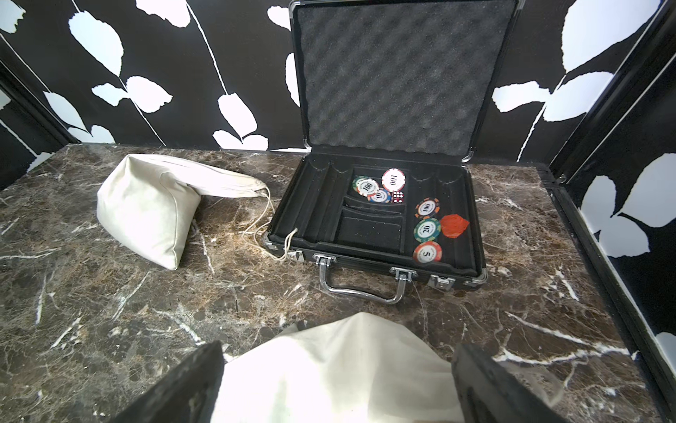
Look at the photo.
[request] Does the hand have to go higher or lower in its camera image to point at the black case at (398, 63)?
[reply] up
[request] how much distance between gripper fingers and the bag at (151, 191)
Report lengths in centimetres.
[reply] 36.0
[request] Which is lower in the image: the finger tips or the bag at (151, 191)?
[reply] the finger tips
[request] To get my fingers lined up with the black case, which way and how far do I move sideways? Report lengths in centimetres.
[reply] right: 9.1
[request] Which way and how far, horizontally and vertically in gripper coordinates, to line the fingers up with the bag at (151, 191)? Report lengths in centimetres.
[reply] left: 26.0; down: 3.0
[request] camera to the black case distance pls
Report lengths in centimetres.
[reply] 35.4
